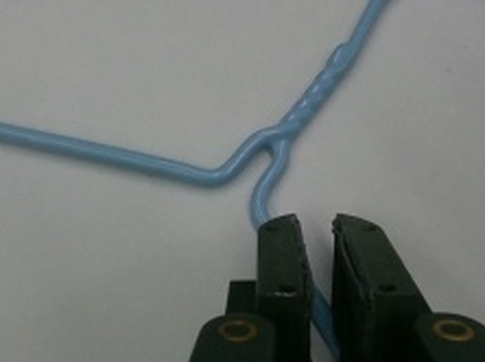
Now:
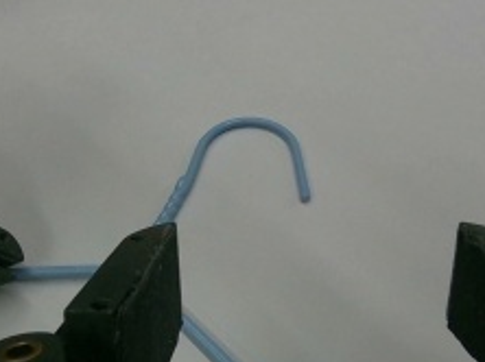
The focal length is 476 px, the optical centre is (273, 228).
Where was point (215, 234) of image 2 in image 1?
[378, 155]
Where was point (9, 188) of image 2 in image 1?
[76, 3]
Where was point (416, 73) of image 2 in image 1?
out of view
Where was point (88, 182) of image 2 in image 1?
[193, 19]
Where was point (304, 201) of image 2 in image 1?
out of view
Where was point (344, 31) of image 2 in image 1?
out of view
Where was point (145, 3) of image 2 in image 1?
out of view
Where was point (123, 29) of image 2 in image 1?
out of view
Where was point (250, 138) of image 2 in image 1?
out of view
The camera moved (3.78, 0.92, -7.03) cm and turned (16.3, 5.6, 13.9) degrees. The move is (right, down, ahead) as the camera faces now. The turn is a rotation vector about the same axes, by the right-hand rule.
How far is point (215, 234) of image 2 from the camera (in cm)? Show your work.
Same point in image 1: (378, 155)
Lens distortion: small
Corrected for the turn = (378, 155) rotated by (-16.3, -5.6, -13.9) degrees = (326, 273)
Disparity in x = 326 − 215 = 111 px
Pixels from centre = 326 − 273 = 53 px
Depth = (focal length × move right − pixels from centre × move ahead) / disparity = (476 × 3.78 − 53 × (-7.03)) / 111 = (1799.28 − (-372.59)) / 111 = 2171.87 / 111 = 19.6 cm
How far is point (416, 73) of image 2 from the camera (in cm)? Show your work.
Same point in image 1: out of view, so can't triangulate
Depth by eye ≈ 24.9 cm
